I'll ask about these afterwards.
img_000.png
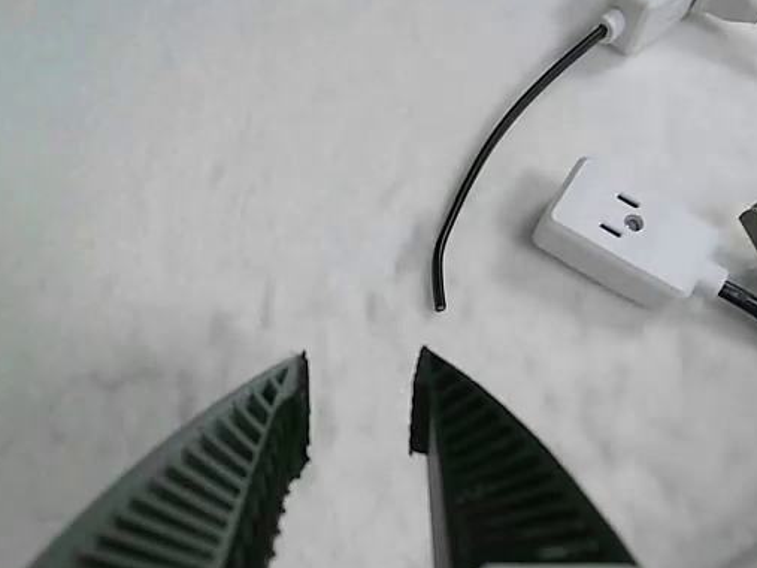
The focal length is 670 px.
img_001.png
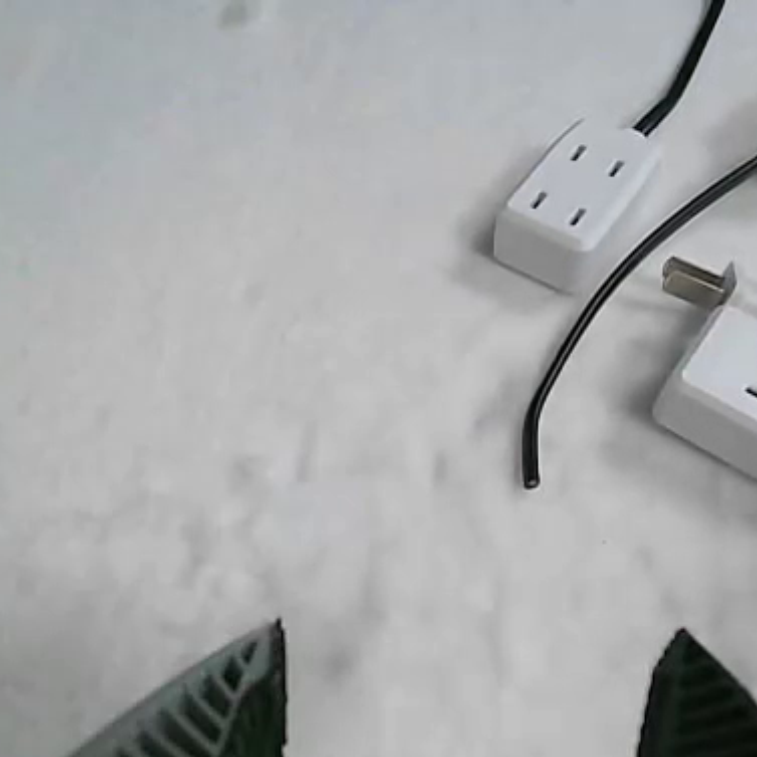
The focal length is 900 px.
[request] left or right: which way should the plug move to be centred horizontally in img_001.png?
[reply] left
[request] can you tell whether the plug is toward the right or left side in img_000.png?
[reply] right
